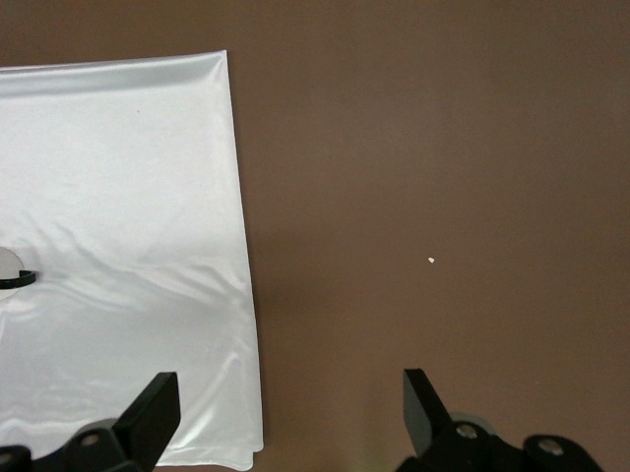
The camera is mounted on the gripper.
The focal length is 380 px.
How far apart are the point at [324, 96] and the point at [292, 267] in real space, point to point? Use cm. Number only.

27.8

what's the real distance the point at [520, 226] to the point at [575, 259]
Use cm. Number only.

11.2

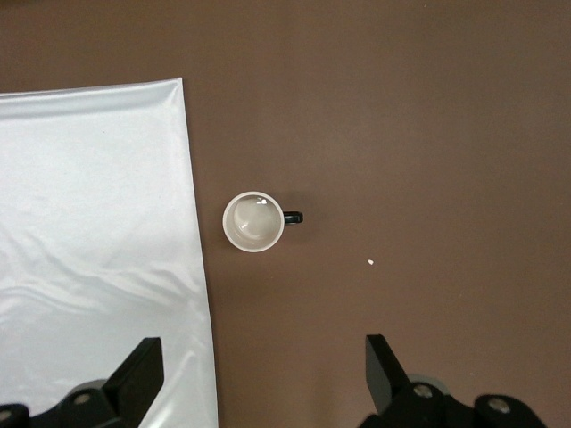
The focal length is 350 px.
How far apart are the point at [142, 138] and the point at [135, 325] in real space, point to point? Use cm. Number only.

34.0

what's the real distance the point at [274, 35] to the point at [242, 192]
Use cm. Number only.

27.6

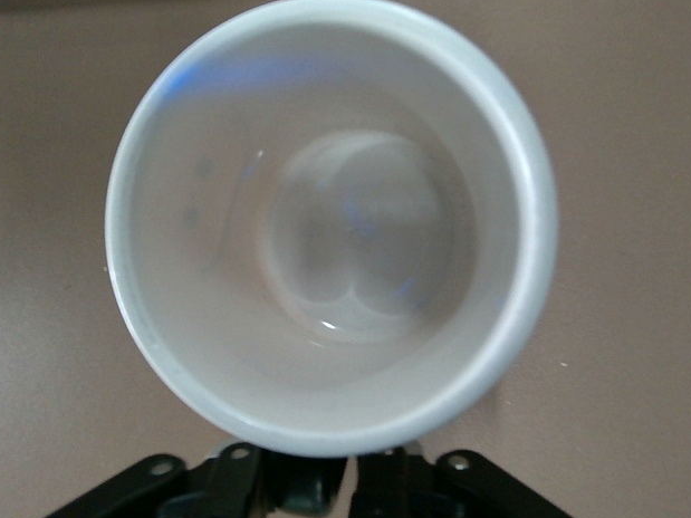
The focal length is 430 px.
How far apart are the point at [205, 343] and the point at [170, 108] in real space, point to point? Use cm. Number only.

5.3

what's the real distance the point at [152, 101] to the point at [615, 431]
Use cm. Number only.

18.8

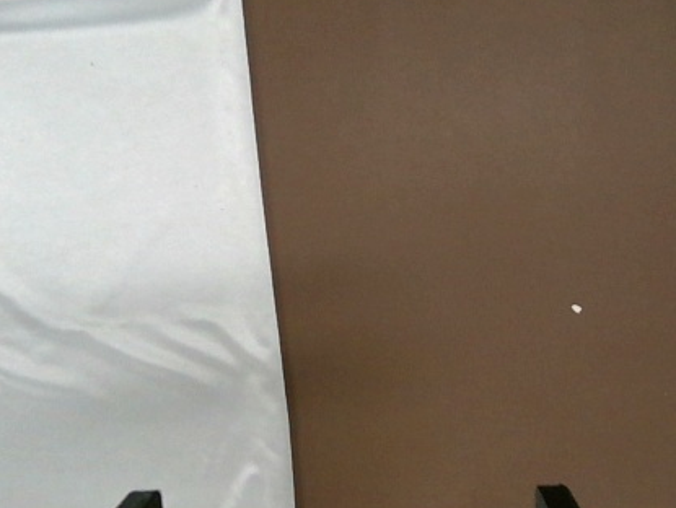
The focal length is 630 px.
How far apart are the point at [77, 21] and the point at [585, 334] in real space, point to point? Use cm. Number only.

57.9

what's the real distance the point at [463, 380] to the point at [238, 389]
Use cm. Number only.

22.9

